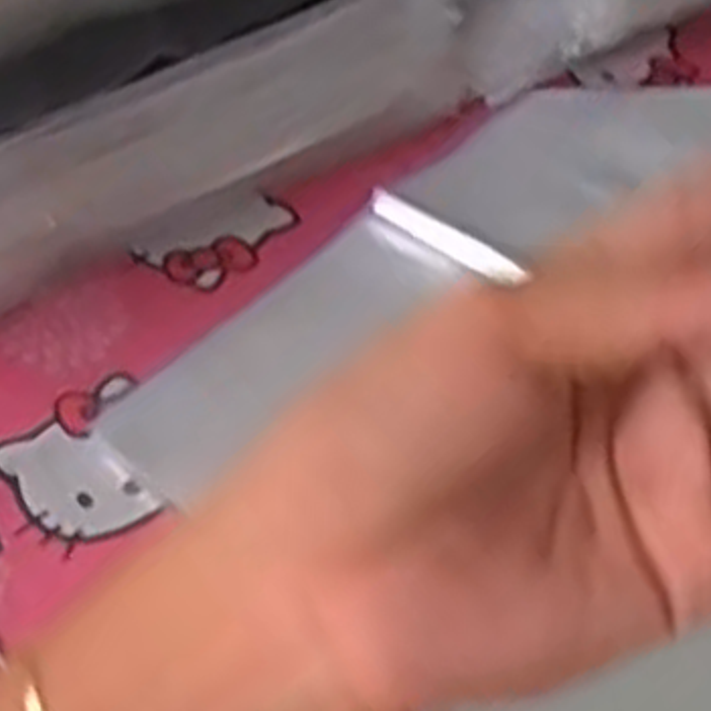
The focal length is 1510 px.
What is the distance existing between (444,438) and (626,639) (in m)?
0.050

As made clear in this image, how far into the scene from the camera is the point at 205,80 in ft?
2.022

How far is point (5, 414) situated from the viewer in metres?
0.639

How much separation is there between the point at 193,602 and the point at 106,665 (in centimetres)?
2.5

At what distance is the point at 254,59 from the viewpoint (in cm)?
63.0

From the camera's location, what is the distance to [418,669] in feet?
0.953

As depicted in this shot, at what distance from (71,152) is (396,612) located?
346 mm

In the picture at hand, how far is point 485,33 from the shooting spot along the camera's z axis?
0.788 meters

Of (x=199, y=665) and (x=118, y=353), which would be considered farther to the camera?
(x=118, y=353)

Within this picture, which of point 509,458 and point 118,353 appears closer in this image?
point 509,458

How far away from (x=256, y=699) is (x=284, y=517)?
3.6 centimetres

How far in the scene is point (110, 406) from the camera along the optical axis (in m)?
0.641

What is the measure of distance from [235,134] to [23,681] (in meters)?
0.365

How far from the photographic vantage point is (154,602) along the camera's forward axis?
305 mm

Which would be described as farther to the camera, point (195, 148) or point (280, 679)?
point (195, 148)

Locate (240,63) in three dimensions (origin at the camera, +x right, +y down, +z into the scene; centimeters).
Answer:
(-4.8, -12.2, 62.5)

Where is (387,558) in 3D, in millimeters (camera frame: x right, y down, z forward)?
(6, 37, 288)

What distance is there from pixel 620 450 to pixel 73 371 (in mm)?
396

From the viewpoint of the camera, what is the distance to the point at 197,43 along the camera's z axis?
60.9cm

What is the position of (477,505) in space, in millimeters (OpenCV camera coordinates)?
(22, 27, 291)

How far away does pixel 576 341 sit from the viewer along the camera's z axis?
0.283 m
